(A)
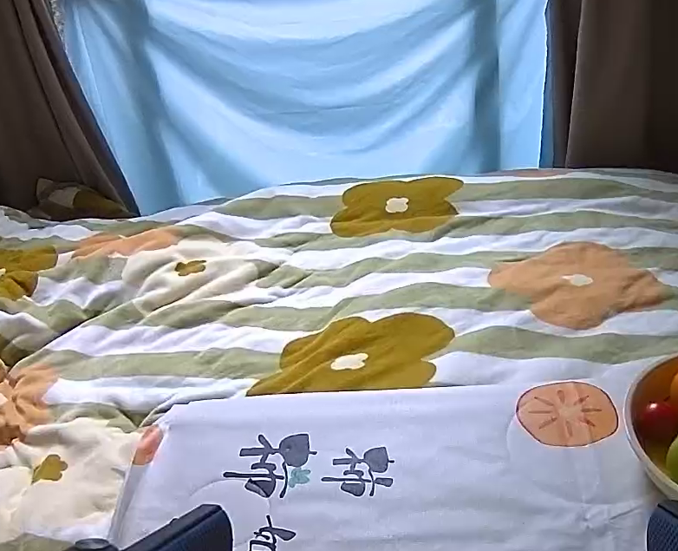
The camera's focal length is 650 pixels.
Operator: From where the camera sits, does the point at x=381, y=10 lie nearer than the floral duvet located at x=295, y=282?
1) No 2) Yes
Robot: 1) No
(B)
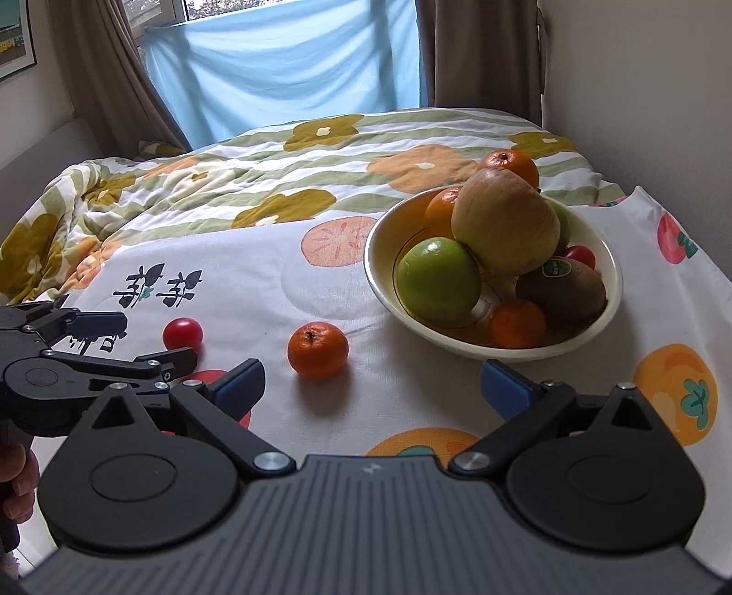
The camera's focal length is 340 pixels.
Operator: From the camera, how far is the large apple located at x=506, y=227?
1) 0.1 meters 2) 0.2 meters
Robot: 2) 0.2 meters
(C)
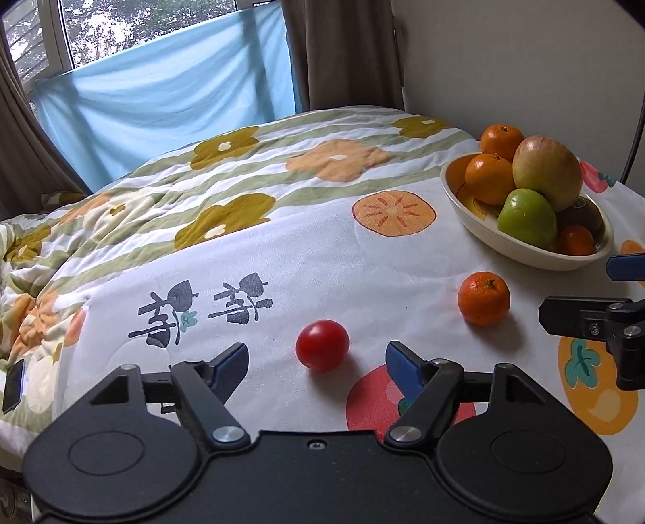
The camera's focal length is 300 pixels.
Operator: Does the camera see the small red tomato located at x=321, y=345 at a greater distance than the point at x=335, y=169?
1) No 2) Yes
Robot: 1) No
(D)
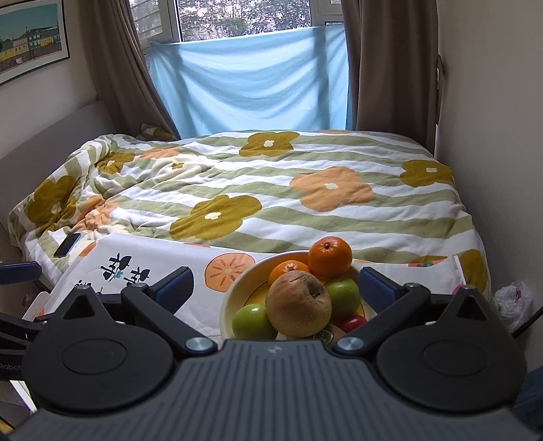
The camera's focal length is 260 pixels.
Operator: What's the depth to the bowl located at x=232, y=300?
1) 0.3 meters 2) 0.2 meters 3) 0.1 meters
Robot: 1) 0.3 meters
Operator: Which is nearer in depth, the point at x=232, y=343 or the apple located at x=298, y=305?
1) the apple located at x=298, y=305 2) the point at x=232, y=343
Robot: 2) the point at x=232, y=343
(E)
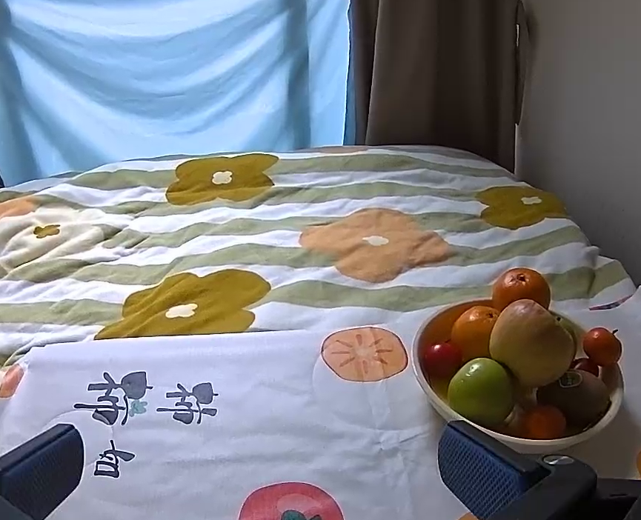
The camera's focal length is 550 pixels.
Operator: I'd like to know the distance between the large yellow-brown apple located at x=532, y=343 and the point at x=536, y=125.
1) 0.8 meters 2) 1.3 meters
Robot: 2) 1.3 meters
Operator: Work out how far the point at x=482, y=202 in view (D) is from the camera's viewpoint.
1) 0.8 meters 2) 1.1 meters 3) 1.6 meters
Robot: 1) 0.8 meters
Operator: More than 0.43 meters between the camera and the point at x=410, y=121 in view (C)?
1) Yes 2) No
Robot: 1) Yes
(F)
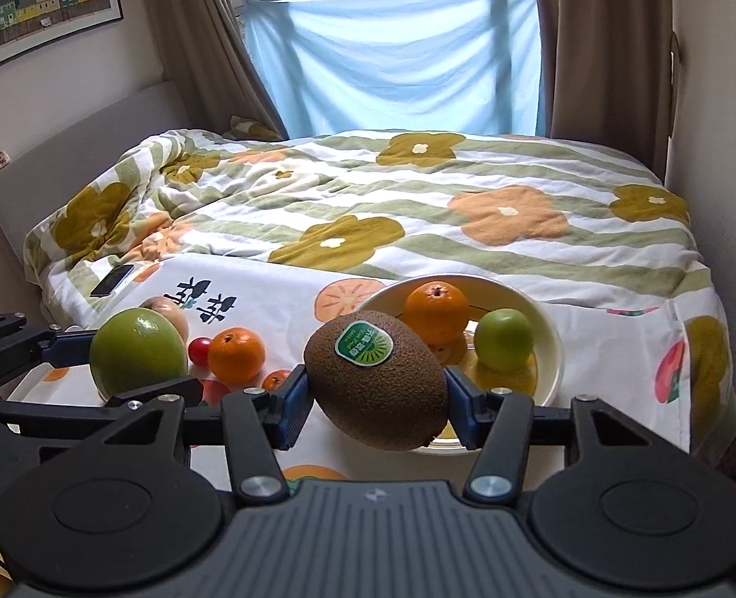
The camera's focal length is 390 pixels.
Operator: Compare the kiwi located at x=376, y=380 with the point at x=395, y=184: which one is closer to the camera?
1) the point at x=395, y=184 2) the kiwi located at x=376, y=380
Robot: 2) the kiwi located at x=376, y=380
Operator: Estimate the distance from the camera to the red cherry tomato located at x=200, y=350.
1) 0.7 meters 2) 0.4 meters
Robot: 2) 0.4 meters
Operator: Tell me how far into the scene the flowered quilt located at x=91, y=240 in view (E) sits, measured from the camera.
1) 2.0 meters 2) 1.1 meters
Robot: 2) 1.1 meters
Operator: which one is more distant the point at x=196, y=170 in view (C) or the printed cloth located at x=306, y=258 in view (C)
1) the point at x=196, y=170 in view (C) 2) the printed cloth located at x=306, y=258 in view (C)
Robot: 1) the point at x=196, y=170 in view (C)
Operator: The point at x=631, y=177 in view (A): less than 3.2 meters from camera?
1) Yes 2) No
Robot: 1) Yes
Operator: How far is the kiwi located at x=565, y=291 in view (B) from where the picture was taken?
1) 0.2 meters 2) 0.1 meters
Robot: 1) 0.2 meters
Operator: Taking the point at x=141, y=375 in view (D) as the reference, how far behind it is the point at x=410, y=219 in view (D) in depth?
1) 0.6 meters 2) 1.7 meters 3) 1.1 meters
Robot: 1) 0.6 meters
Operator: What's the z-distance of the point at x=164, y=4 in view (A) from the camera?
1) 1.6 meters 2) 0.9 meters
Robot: 1) 1.6 meters
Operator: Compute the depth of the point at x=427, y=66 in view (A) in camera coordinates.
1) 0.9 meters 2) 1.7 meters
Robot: 2) 1.7 meters
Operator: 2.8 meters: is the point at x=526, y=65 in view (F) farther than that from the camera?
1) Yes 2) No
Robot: 2) No
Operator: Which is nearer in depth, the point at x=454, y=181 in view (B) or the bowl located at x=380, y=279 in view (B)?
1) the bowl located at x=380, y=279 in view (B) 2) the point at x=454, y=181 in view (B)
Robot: 1) the bowl located at x=380, y=279 in view (B)
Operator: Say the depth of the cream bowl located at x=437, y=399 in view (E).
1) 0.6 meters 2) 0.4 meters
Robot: 2) 0.4 meters
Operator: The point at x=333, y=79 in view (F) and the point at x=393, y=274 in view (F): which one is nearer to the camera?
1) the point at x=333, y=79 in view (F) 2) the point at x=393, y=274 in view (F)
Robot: 2) the point at x=393, y=274 in view (F)
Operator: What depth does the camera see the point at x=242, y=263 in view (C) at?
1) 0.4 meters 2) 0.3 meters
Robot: 2) 0.3 meters
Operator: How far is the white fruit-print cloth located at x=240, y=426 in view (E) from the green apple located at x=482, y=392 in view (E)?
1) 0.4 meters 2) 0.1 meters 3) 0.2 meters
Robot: 3) 0.2 meters
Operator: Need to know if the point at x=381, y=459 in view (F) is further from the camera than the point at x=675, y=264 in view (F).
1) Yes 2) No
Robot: 2) No
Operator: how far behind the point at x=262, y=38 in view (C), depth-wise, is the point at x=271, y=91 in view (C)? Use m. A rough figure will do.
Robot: 0.2 meters
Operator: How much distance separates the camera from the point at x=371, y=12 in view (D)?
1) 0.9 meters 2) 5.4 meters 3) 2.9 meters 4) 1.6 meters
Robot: 1) 0.9 meters
